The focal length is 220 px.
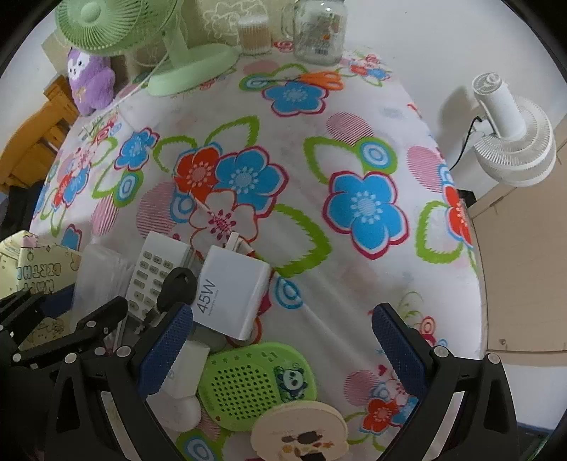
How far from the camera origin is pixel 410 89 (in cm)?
39.8

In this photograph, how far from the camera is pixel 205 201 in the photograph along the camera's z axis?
19.1 centimetres

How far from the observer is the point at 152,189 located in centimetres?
20.0

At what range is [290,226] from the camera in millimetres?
180

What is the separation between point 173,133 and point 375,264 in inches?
10.59

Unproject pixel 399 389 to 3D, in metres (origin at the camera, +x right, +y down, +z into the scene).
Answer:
(0.099, 0.123, 0.133)

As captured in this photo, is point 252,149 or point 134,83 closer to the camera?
point 252,149

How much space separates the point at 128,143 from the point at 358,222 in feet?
1.03

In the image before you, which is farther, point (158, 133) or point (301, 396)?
point (158, 133)

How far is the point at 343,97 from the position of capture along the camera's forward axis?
23.0 cm

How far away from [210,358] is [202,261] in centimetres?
8.0

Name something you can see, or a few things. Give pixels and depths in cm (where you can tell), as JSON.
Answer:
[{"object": "glass jar", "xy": [320, 32]}, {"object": "tabletop", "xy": [354, 117], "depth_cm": 21.7}, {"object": "purple plush", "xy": [88, 82]}, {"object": "green fan", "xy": [191, 71], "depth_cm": 25.0}, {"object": "cotton-swab tub", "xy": [253, 37]}]

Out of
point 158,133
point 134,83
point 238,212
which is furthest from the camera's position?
point 134,83

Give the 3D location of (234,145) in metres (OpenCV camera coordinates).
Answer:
(-0.050, -0.102, 0.210)

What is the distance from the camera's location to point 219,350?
15.4 centimetres

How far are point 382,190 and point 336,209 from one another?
0.171 feet

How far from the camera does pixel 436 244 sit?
16.9 cm

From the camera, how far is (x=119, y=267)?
0.16m
